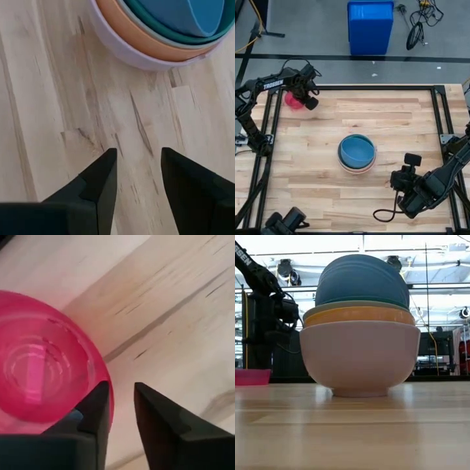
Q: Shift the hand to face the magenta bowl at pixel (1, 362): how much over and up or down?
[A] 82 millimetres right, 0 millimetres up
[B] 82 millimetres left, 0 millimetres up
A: [B]
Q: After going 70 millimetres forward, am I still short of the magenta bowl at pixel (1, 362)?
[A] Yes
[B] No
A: [B]
